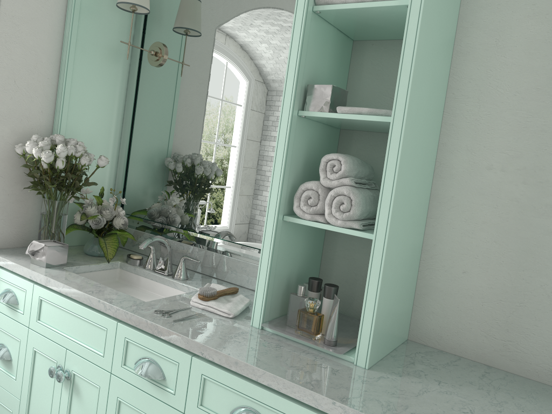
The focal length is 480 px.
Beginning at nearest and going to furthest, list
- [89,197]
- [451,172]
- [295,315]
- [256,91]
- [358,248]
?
1. [451,172]
2. [358,248]
3. [256,91]
4. [89,197]
5. [295,315]

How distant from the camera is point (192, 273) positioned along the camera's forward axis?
2.58 metres

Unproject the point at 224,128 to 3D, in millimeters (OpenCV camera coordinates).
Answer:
(-276, -316, 2564)

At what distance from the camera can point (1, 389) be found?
7.70 ft

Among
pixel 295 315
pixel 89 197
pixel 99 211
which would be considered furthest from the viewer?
pixel 295 315

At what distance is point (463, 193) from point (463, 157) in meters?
0.14

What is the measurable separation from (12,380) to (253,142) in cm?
164

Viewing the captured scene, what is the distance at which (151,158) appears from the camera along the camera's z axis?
286cm

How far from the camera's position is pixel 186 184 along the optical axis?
2697 mm

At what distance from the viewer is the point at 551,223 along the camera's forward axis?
1.73 metres

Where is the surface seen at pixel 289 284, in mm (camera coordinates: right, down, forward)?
(58, 410, 2011)

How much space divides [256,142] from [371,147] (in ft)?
2.05

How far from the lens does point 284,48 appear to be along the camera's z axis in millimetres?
2371

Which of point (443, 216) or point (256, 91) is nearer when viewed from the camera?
point (443, 216)

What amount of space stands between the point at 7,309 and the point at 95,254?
0.49 m

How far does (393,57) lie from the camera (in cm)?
207

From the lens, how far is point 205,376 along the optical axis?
1.65m

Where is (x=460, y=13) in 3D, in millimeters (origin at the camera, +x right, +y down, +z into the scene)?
(744, -698, 1924)

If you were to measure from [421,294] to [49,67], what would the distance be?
223cm

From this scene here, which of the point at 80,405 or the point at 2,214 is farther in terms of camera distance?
the point at 2,214

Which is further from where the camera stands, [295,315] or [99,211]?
[295,315]

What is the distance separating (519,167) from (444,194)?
0.29 meters

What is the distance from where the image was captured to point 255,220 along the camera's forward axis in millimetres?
2433
